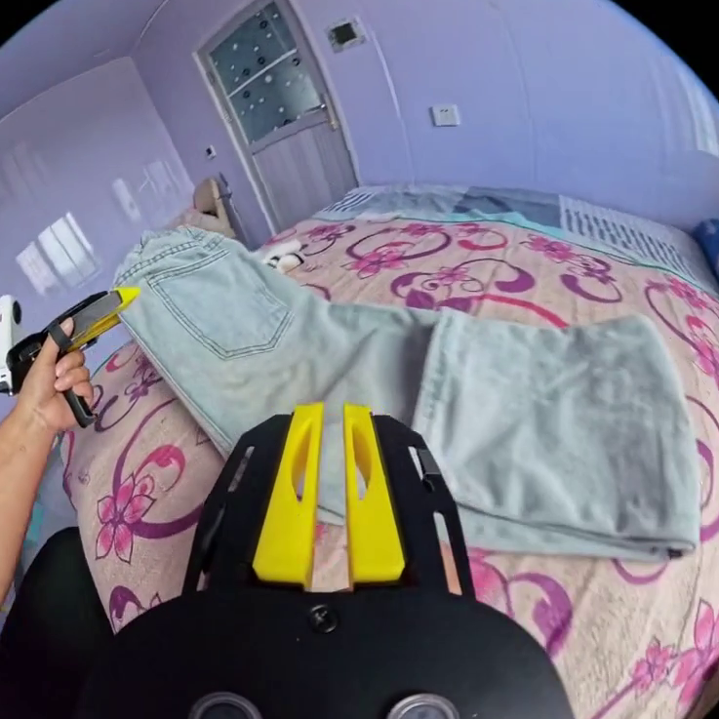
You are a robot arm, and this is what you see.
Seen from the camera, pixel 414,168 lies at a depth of 116.8 centimetres.
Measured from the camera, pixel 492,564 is 16.2 centimetres away.
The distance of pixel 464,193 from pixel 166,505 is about 127.7 centimetres.
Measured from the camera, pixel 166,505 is 24.1 centimetres away.
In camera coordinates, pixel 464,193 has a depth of 96.4 centimetres.
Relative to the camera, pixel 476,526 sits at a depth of 18.6 centimetres.
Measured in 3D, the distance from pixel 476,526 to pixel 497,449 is 7.4 centimetres.
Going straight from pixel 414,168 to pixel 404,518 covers 149.1 centimetres.
